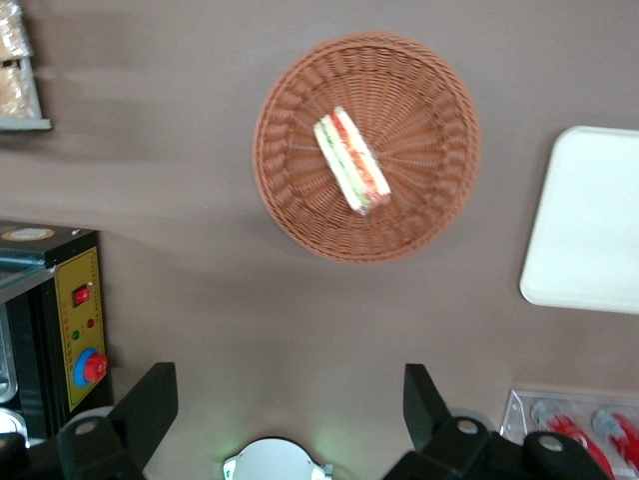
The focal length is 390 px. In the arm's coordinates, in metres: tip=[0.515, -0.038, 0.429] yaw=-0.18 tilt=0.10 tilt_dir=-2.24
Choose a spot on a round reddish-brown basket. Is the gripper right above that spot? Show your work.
Round reddish-brown basket: at (300, 214)
Where the gripper would land: (325, 208)
Offset right in the image: about -0.036 m
Offset up in the image: about -0.007 m
Image right, in the arm's axes = (cos(yaw), sin(yaw)) = (cos(-0.18), sin(-0.18)) = (0.984, -0.179)
Image up, in the arm's axes = (-sin(yaw), cos(yaw)) = (0.179, 0.984)
Move = offset right * image right + offset up * image up = -0.036 * (0.984, -0.179) + (-0.007) * (0.179, 0.984) = (-0.037, 0.000) m
Target = tip + move = (0.515, -0.038) + (-0.037, 0.000) = (0.478, -0.038) m
Length of the move = sqrt((-0.037)^2 + 0.000^2) = 0.037 m
Lined up (within 0.02 m)? 0.037 >= 0.02, so no
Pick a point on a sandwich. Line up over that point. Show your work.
Sandwich: at (350, 161)
Where the gripper would land: (325, 208)
Offset right in the image: about 0.033 m
Offset up in the image: about 0.070 m
Image right, in the arm's axes = (cos(yaw), sin(yaw)) = (cos(-0.18), sin(-0.18)) = (0.984, -0.179)
Image up, in the arm's axes = (-sin(yaw), cos(yaw)) = (0.179, 0.984)
Move = offset right * image right + offset up * image up = 0.033 * (0.984, -0.179) + 0.070 * (0.179, 0.984) = (0.045, 0.063) m
Target = tip + move = (0.515, -0.038) + (0.045, 0.063) = (0.560, 0.025) m
Length of the move = sqrt(0.045^2 + 0.063^2) = 0.077 m
Lined up before moving (within 0.02 m)? 0.077 >= 0.02, so no
